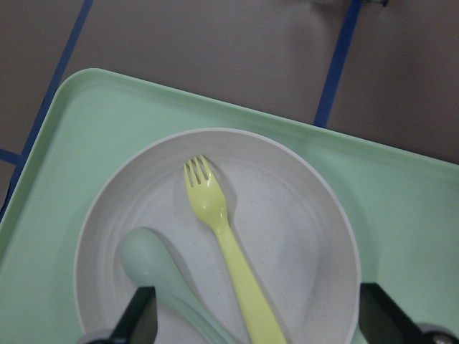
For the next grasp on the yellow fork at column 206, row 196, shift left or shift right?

Left

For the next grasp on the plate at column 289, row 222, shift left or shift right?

Right

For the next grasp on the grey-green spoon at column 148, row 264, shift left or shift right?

Left

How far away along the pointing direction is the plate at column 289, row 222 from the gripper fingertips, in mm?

~82 mm

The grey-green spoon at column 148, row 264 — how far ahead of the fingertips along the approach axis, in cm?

~7.5 cm

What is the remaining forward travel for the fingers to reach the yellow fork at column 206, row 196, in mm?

~86 mm

